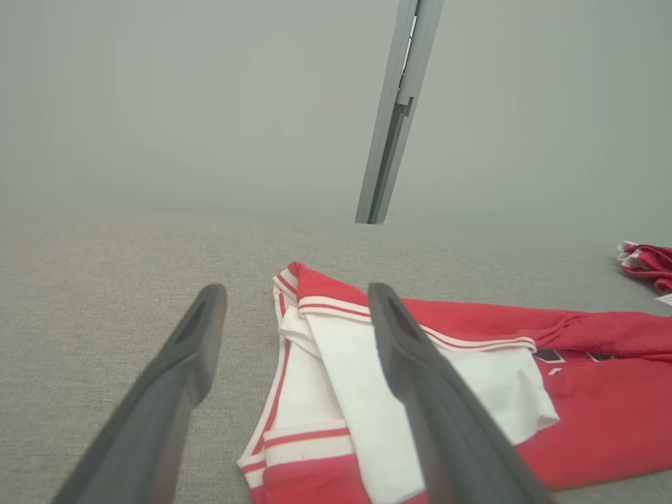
Which is closer: point (x=293, y=320), point (x=596, y=221)?
In the depth comparison of point (x=293, y=320) and point (x=596, y=221), the closer one is point (x=293, y=320).
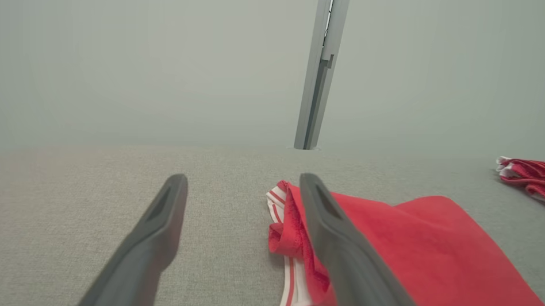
Which is closer: point (x=199, y=51), point (x=535, y=140)?
In the depth comparison of point (x=199, y=51) and point (x=535, y=140), the closer one is point (x=199, y=51).
